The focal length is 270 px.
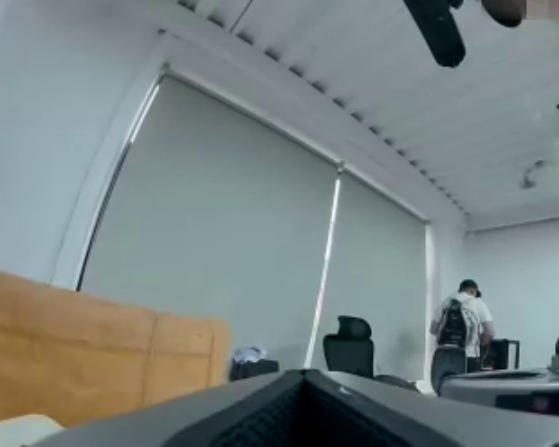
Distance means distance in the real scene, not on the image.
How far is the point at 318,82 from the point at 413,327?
2.793 meters

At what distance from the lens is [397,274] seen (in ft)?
9.223

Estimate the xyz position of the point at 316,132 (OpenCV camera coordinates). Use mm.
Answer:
(310, -783, 2261)

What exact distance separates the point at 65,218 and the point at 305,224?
5.396ft

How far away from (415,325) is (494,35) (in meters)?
2.939

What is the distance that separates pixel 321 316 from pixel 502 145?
241.7 cm

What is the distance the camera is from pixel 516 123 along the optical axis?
187.9cm

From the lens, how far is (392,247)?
2.828 meters

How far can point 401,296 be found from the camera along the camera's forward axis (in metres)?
2.787

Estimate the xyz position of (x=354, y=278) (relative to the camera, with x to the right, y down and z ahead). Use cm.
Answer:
(69.3, 50.9, 242.7)

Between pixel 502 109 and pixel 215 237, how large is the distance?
2.521 meters

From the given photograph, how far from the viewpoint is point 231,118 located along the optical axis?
1990 millimetres

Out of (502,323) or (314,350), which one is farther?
(502,323)

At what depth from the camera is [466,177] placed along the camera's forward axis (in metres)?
2.828

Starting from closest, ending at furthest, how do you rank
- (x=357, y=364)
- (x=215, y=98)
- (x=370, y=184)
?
(x=357, y=364) → (x=215, y=98) → (x=370, y=184)

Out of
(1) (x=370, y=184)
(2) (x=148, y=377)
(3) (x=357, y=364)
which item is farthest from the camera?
(1) (x=370, y=184)

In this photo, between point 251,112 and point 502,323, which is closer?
point 251,112

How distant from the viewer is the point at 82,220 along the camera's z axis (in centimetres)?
118.5

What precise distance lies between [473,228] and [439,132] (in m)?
2.161

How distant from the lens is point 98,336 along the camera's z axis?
3.526ft

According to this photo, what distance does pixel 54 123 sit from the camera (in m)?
1.166

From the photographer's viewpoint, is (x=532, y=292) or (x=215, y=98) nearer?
(x=215, y=98)

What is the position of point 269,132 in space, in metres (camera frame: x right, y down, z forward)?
(-0.084, -0.742, 2.167)
